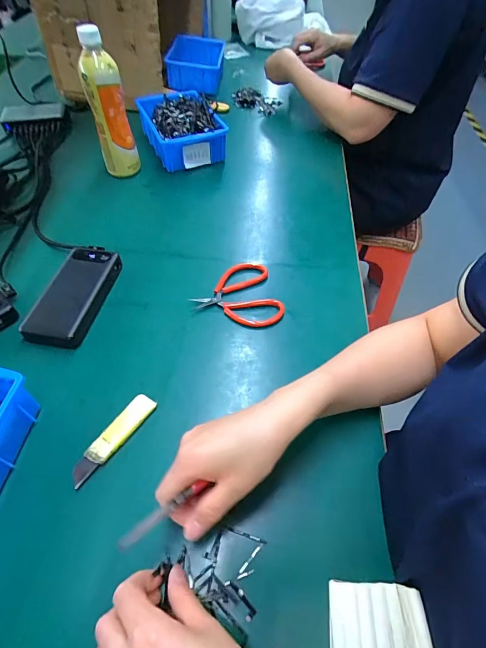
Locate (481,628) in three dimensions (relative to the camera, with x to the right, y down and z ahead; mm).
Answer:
(128, 163, 189)

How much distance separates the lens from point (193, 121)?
2.261 feet

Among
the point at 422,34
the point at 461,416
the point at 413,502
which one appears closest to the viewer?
the point at 461,416

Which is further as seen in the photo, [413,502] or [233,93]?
[233,93]

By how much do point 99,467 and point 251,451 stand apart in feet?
0.561

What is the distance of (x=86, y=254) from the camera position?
1.690 ft

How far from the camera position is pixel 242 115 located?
0.906 metres

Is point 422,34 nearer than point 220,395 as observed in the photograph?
No

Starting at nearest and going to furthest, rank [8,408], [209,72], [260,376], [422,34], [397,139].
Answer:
1. [8,408]
2. [260,376]
3. [422,34]
4. [397,139]
5. [209,72]

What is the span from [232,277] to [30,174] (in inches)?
18.96

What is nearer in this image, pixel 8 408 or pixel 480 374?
pixel 480 374

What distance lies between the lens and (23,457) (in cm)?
36.3

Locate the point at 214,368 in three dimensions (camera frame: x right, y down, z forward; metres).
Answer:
(-0.035, 0.054, 0.430)

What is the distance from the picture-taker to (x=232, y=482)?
27.6 centimetres

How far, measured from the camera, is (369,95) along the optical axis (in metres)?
0.682

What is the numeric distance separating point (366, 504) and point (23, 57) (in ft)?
5.151

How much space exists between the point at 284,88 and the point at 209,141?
38.4 centimetres

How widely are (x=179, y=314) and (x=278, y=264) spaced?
17.1 centimetres

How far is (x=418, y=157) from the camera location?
33.15 inches

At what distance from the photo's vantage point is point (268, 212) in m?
0.626

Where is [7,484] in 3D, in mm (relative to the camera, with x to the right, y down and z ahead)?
(-229, 155, 344)

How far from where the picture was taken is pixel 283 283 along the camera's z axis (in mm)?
511

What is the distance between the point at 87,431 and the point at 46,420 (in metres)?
0.053
